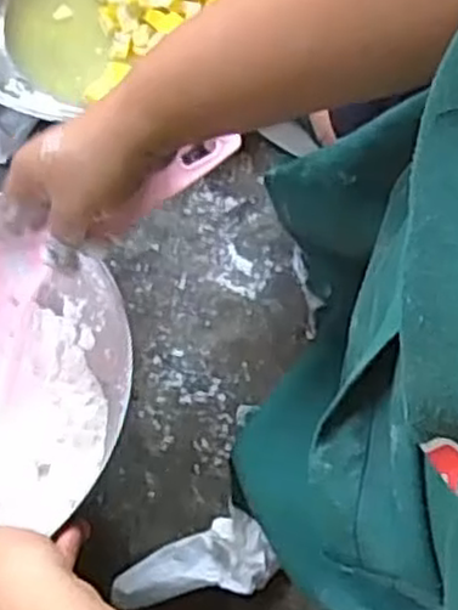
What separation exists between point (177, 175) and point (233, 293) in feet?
0.613

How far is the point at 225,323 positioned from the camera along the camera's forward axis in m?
0.681

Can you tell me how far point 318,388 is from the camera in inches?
25.56

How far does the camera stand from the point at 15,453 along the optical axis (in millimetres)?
620

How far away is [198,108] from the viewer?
16.78 inches

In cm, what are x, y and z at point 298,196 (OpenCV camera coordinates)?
(4.9, -7.8, 59.5)

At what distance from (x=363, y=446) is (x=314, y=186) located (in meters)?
0.268

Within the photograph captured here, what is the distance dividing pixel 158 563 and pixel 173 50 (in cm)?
38.9

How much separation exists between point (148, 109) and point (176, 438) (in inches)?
12.24

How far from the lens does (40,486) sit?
592mm

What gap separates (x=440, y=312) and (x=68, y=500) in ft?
1.323

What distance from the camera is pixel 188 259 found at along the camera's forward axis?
0.688 metres

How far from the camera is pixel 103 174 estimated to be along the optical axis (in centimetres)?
45.0

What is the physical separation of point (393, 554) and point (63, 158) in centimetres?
25.9

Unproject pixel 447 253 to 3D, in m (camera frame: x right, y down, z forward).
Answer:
(0.056, -0.014, 0.217)

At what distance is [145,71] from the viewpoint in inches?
16.61

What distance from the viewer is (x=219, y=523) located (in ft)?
2.111

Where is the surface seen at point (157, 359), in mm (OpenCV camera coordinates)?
(-57, 41, 675)
